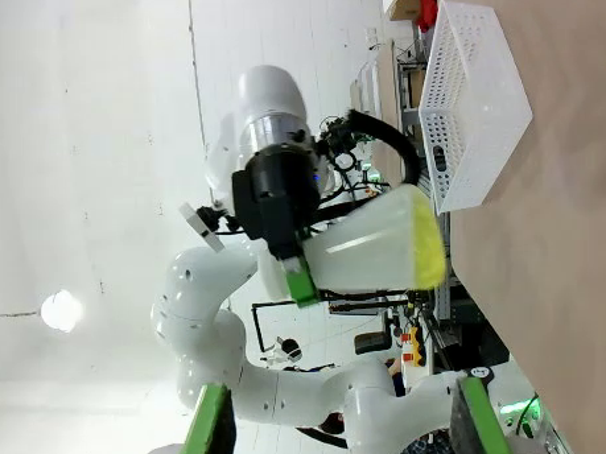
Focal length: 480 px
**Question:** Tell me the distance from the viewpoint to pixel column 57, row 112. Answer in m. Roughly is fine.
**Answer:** 3.91 metres

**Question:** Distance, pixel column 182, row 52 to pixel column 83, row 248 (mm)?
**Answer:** 2036 millimetres

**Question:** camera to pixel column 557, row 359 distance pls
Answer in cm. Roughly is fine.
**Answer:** 48 centimetres

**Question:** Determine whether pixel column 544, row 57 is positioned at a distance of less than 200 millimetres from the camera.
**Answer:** no

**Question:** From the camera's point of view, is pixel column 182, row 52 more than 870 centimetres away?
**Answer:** no

